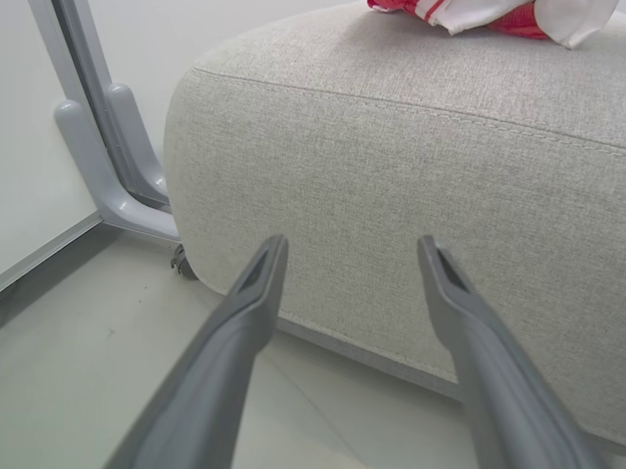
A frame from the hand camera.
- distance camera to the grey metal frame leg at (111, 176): 56.0 cm.
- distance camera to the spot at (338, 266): 26.5 cm.
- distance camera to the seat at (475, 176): 18.7 cm.
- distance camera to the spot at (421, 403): 38.8 cm.
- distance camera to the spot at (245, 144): 25.5 cm.
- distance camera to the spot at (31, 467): 37.0 cm.
